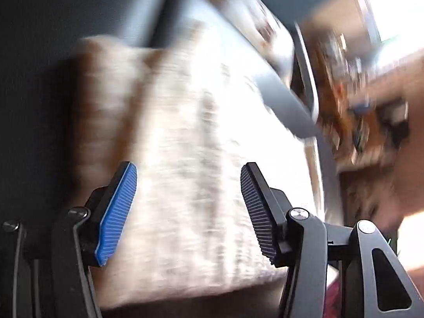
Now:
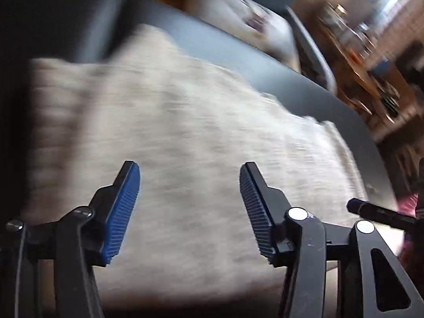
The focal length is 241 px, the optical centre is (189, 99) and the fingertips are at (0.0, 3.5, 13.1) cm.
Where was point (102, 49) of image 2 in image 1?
[145, 31]
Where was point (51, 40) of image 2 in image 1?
[98, 8]
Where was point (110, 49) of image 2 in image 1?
[154, 34]
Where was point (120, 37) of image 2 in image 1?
[167, 25]
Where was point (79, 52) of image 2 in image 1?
[124, 31]
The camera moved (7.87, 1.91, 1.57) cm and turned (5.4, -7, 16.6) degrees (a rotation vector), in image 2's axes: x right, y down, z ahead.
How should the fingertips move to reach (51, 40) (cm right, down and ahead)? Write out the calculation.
Same point in image 1: (98, 8)
Lens distortion: too large to triangulate
Depth ≈ 27.6 cm
Right of the camera ≈ -18.3 cm
Down from the camera ≈ -7.8 cm
From the fingertips = (right, down, depth) − fingertips = (-18.3, -7.8, 27.6) − (0.0, 3.5, 13.1) = (-18.3, -11.3, 14.5) cm
If I closed now, would that point be between the fingertips? no
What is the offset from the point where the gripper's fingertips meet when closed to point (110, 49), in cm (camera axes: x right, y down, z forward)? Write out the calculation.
Same point in image 1: (154, 34)
Lens distortion: small
Corrected for the turn = (154, 34) rotated by (-5.4, 7, -16.6) degrees = (170, 66)
Shift in x = 170 − 110 = 60 px
Pixels from centre = 170 − 189 = -19 px
Depth = (focal length × move right − pixels from centre × move ahead) / shift = (241 × 7.87 − (-19) × 1.57) / 60 = (1896.67 − (-29.83)) / 60 = 1926.5 / 60 = 32.1 cm
Right of the camera ≈ -11.1 cm
Down from the camera ≈ -7.1 cm
From the fingertips = (right, down, depth) − fingertips = (-11.1, -7.1, 32.1) − (0.0, 3.5, 13.1) = (-11.1, -10.6, 19.0) cm
If I closed now, would that point be between the fingertips? no
